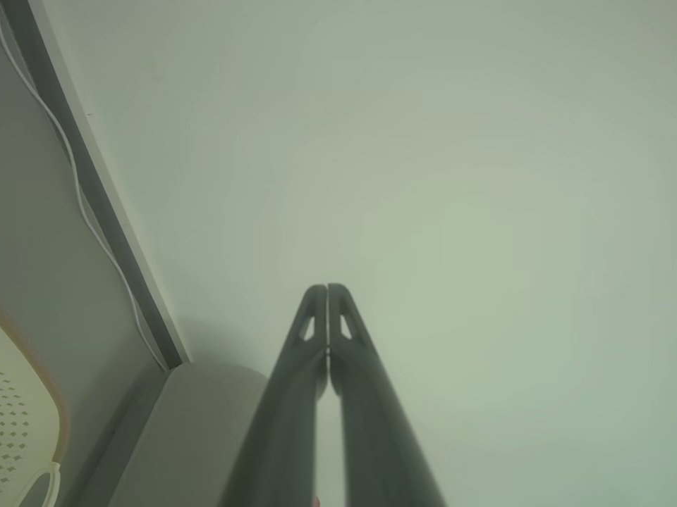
The camera is separated from pixel column 674, row 71 by 20.9 inches.
The straight-line distance between pixel column 217, row 127 and pixel column 640, row 455 is 60.5 inches.
The camera is separated from pixel column 217, row 127 by 24.0 inches.
Pixel column 94, row 317 lies at a distance from pixel column 674, row 71 of about 44.2 inches.
From where the picture was taken, pixel column 47, row 119 is about 23.3 inches away.
The z-distance from the camera to pixel column 94, row 317 is 26.6 inches.
The depth of pixel column 264, row 163 is 25.2 inches.
Pixel column 211, row 185 lies at roughly 26.2 inches from the camera.
